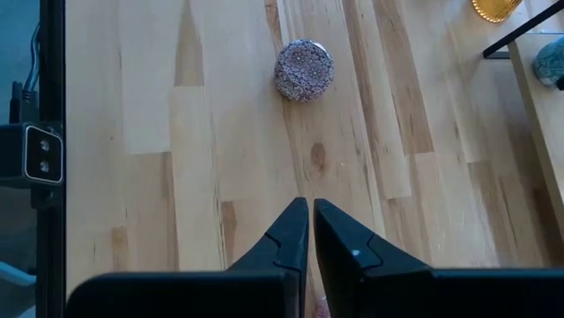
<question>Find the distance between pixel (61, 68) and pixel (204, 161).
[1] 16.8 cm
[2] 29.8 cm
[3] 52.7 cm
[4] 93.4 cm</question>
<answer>[1] 16.8 cm</answer>
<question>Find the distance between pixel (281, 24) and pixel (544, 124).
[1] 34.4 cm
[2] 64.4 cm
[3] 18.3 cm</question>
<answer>[1] 34.4 cm</answer>
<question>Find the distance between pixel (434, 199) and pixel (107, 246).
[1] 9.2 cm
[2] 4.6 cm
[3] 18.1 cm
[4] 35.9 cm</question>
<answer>[4] 35.9 cm</answer>
